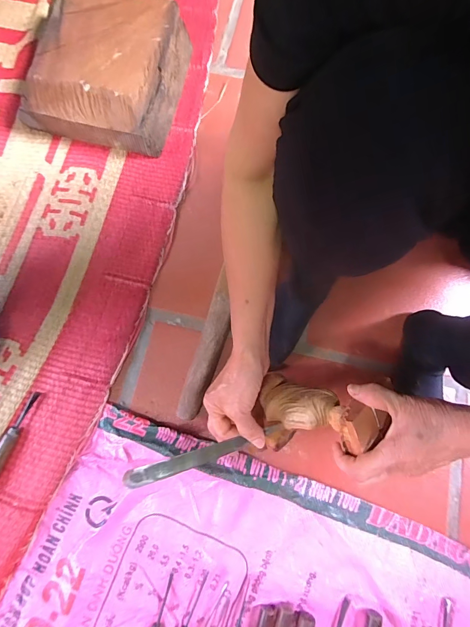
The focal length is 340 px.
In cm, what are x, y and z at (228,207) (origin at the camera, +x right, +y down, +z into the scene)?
(-0.7, -10.9, 33.9)

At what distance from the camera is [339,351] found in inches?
21.86

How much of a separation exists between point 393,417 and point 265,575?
1.034 ft

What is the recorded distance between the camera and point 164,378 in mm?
554

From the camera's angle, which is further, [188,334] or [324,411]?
[188,334]

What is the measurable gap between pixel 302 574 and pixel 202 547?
14.3 cm

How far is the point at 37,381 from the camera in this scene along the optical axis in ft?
1.77

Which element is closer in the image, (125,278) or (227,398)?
(227,398)

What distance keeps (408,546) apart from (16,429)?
1.940 ft

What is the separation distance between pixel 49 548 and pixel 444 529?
1.836 feet

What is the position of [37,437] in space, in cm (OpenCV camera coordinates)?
(-29.8, 18.6, 52.0)

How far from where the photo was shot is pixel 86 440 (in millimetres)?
517

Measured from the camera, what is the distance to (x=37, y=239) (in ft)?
1.95

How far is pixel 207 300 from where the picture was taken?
556mm

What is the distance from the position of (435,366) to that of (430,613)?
0.33 m

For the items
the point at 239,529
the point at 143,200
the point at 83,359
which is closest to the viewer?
the point at 239,529

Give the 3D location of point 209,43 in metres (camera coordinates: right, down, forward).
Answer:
(-0.053, -0.560, 0.670)

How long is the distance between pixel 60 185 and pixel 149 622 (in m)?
0.69

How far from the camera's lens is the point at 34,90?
0.56m

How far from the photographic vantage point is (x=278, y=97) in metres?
0.21

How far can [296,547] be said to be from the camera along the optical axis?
49.4 cm

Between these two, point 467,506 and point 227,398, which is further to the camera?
point 467,506

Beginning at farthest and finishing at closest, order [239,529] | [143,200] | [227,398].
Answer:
[143,200]
[239,529]
[227,398]
